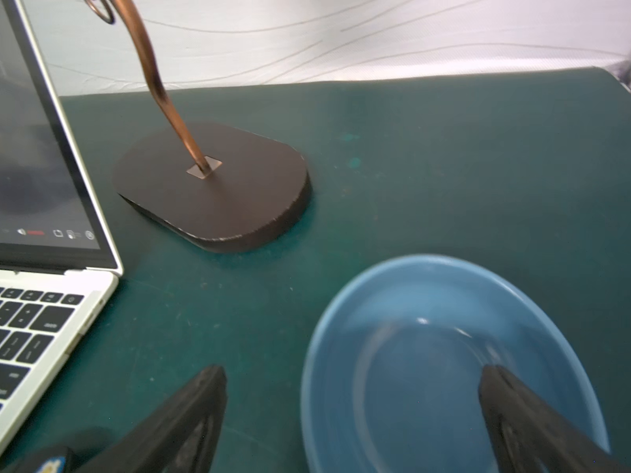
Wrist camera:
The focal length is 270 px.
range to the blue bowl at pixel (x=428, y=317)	167 millimeters
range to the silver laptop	219 millimeters
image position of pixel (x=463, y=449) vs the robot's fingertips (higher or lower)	lower
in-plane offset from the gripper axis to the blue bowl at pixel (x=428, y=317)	51 millimeters to the right and 32 millimeters down
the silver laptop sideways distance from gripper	253 millimeters to the left
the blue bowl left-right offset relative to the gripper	51 millimeters to the right
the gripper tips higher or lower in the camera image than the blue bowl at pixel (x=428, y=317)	lower
